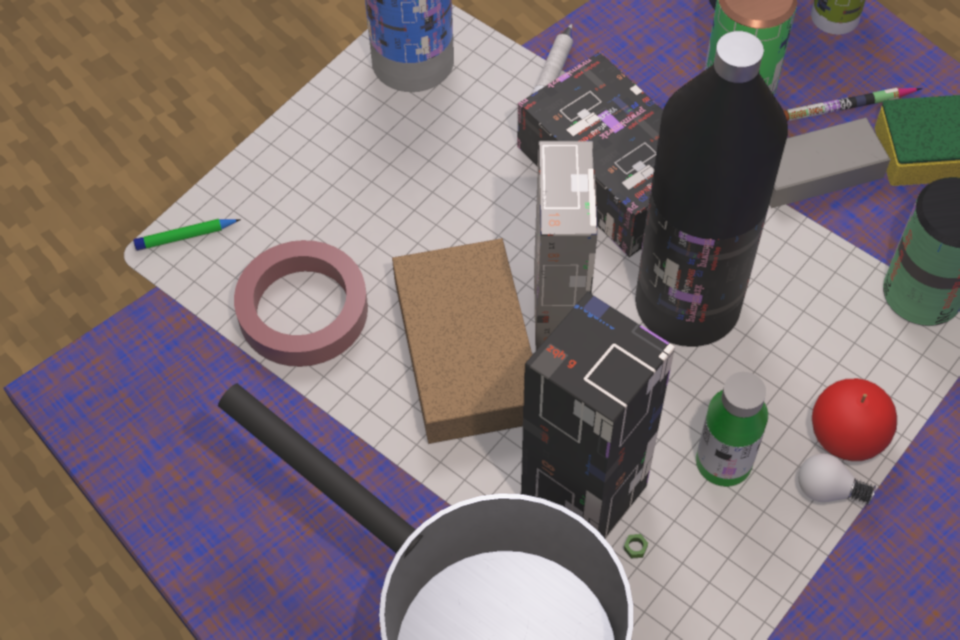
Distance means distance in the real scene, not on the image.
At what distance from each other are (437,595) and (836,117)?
570mm

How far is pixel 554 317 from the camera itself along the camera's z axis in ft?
3.788

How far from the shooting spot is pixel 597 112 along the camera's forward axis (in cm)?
126.2

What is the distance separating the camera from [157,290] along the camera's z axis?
1.249 meters

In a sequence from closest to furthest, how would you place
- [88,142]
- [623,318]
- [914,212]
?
[623,318], [914,212], [88,142]

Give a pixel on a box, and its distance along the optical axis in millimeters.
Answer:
(593,413), 948 millimeters

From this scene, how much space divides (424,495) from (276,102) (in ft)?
4.203

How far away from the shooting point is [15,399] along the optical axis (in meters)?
1.197

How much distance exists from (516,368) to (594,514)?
0.490 ft

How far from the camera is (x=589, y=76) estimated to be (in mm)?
1282

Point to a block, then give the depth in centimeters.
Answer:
(829, 162), 127.3 centimeters

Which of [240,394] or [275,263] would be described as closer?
[240,394]

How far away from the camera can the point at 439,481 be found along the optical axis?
1.155m

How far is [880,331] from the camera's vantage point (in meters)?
1.220

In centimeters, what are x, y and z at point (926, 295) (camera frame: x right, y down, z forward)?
(35.3, -1.9, 118.2)

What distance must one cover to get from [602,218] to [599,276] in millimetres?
50

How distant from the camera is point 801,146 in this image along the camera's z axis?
1282 millimetres

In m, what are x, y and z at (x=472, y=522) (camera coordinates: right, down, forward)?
(-0.005, 0.145, 1.069)

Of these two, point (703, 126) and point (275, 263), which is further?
point (275, 263)
